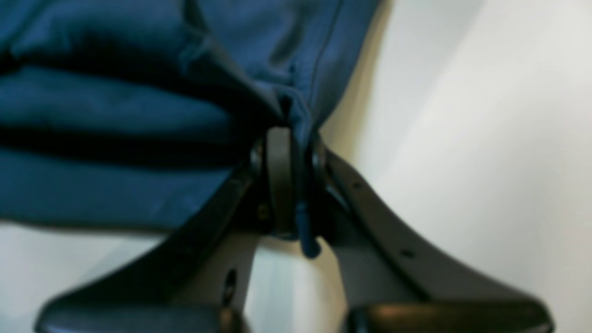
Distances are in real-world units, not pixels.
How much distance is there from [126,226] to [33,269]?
0.052 metres

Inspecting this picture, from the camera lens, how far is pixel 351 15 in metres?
0.149

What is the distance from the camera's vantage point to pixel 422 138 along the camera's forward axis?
0.485ft

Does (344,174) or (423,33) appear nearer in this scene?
(344,174)

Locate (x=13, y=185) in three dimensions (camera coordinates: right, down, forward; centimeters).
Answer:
(-13.9, 0.9, 12.2)

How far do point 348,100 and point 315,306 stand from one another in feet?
0.371

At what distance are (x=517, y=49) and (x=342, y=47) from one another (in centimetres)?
11.7

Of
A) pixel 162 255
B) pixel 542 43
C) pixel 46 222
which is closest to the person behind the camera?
pixel 162 255

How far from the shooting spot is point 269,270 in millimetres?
129

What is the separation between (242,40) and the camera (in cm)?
14.0

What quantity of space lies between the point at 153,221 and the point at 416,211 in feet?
0.458

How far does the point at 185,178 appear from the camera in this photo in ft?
0.427

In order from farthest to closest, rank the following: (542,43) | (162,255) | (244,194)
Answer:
(542,43), (244,194), (162,255)

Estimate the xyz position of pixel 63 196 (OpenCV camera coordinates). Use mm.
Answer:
(-115, 15, 124)

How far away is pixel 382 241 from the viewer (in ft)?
0.191

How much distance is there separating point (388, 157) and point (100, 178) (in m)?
0.153

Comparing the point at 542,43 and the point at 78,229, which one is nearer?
the point at 78,229

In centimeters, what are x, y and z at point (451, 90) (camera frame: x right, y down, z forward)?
(9.3, -4.6, 15.2)

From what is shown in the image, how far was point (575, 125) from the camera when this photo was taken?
160mm

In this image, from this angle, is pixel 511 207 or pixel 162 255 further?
pixel 511 207

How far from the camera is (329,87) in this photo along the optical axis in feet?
0.447

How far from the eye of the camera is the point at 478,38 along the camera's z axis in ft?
0.516

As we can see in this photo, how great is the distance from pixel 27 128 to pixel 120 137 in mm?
46
